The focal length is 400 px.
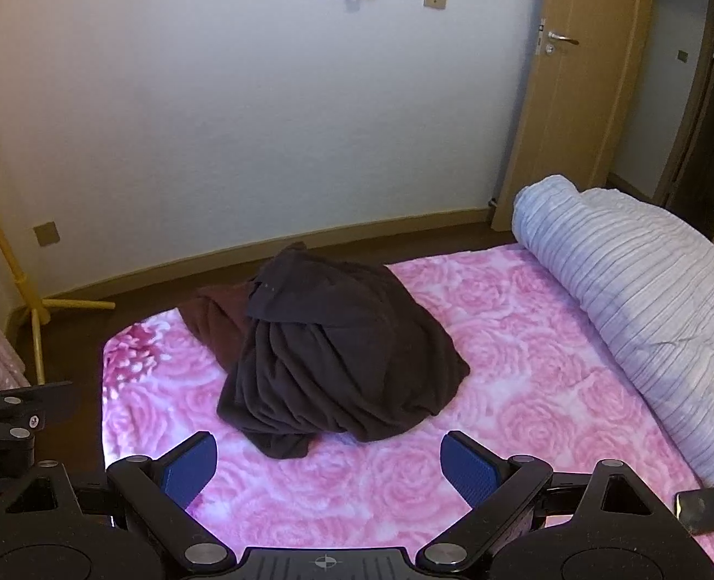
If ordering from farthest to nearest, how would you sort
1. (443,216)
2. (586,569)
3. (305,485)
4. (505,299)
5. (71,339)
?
(443,216) > (71,339) > (505,299) > (305,485) > (586,569)

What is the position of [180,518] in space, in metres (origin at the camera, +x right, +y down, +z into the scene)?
(-0.032, 0.042, 0.064)

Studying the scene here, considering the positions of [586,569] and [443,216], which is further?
[443,216]

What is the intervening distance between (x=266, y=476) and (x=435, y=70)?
5.059 ft

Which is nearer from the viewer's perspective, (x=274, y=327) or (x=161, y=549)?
(x=161, y=549)

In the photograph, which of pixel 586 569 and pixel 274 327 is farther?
pixel 274 327

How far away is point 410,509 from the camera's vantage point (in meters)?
0.438

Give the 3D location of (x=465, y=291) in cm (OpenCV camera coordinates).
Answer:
(21.1, 0.0, 78.8)

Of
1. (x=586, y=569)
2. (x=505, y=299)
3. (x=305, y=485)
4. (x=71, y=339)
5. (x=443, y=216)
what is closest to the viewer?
(x=586, y=569)

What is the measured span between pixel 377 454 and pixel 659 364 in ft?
1.765

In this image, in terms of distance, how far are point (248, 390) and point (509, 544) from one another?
1.556ft

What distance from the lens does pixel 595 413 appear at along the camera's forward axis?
2.036 ft

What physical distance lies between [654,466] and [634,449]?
2.09 inches

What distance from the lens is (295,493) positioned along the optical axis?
43.6cm

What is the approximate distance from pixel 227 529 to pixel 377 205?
1541mm

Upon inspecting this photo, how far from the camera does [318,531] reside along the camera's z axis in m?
0.406

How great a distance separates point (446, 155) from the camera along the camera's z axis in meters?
1.757

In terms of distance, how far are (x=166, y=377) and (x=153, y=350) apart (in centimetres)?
5.8

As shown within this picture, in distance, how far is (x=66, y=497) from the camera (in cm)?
6.0

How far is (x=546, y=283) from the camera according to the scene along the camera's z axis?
2.705 ft

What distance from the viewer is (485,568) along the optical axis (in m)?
0.059

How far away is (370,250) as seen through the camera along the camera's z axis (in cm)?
177.6

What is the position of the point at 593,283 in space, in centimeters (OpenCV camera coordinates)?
(44.8, -2.4, 69.3)
